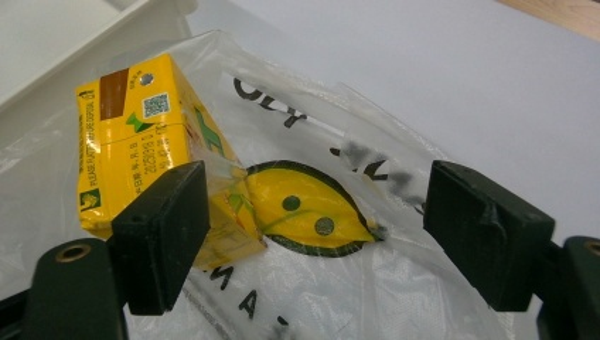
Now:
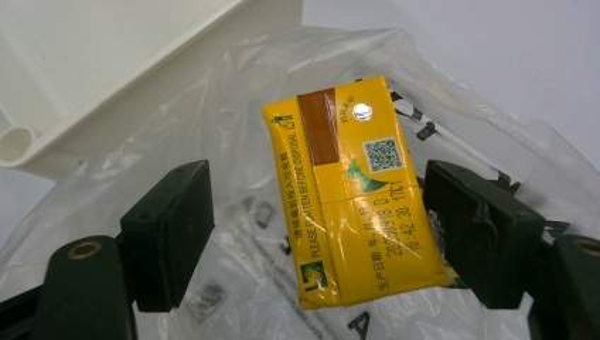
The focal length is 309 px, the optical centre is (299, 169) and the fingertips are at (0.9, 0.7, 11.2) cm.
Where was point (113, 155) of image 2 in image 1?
out of view
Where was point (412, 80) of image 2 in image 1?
[247, 71]
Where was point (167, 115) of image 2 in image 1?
[48, 128]
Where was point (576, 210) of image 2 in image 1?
[411, 164]
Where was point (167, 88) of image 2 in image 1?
[49, 106]
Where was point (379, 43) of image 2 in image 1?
[203, 42]
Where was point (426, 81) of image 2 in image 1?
[255, 69]
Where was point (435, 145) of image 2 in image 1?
[302, 131]
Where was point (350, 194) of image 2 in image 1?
[126, 136]
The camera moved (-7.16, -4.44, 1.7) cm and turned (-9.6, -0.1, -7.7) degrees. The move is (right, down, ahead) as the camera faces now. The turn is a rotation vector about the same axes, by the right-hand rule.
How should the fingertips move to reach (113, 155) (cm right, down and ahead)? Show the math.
In image 1: out of view, so can't triangulate
Depth ≈ 13.7 cm
Right of the camera = (x − centre x) × depth ÷ focal length = (113 − 299) × 13.7 ÷ 309 = -8.2 cm
Down from the camera = (y − centre y) × depth ÷ focal length = (155 − 169) × 13.7 ÷ 309 = -0.6 cm
From the fingertips = (right, down, depth) − fingertips = (-8.2, -0.6, 13.7) − (0.9, 0.7, 11.2) = (-9.1, -1.3, 2.5) cm
Between the fingers? no
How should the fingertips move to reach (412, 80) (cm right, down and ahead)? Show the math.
In image 1: (247, 71)
Lens distortion: small
With the camera's turn undone = (247, 71) rotated by (9.6, 0.1, 7.7) degrees = (262, 4)
Shift in x = 262 − 412 = -150 px
Pixels from centre = 262 − 299 = -37 px
Depth = (focal length × move right − pixels from centre × move ahead) ÷ shift = (309 × (-7.16) − (-37) × 1.7) ÷ (-150) = (-2212.44 − (-62.9)) ÷ (-150) = -2149.54 ÷ (-150) = 14.3 cm
Right of the camera = (x − centre x) × depth ÷ focal length = (412 − 299) × 14.3 ÷ 309 = 5.2 cm
Down from the camera = (y − centre y) × depth ÷ focal length = (80 − 169) × 14.3 ÷ 309 = -4.1 cm
From the fingertips = (right, down, depth) − fingertips = (5.2, -4.1, 14.3) − (0.9, 0.7, 11.2) = (4.3, -4.8, 3.1) cm
Between the fingers? no
